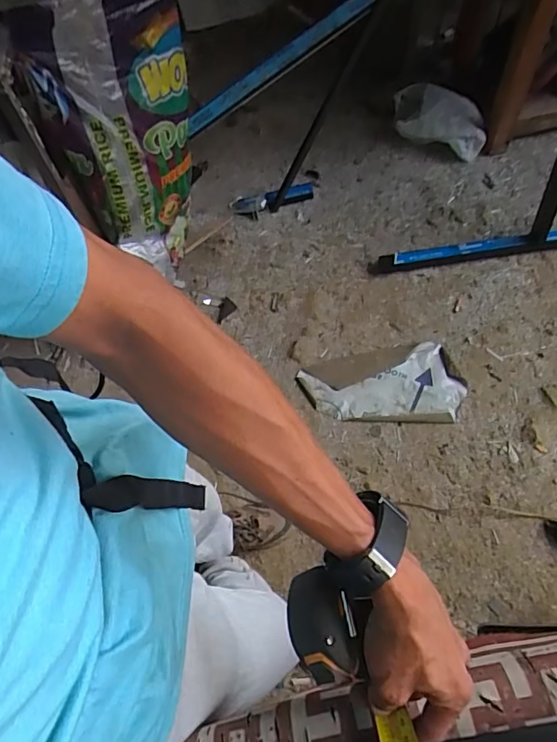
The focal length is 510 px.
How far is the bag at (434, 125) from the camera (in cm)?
167.8
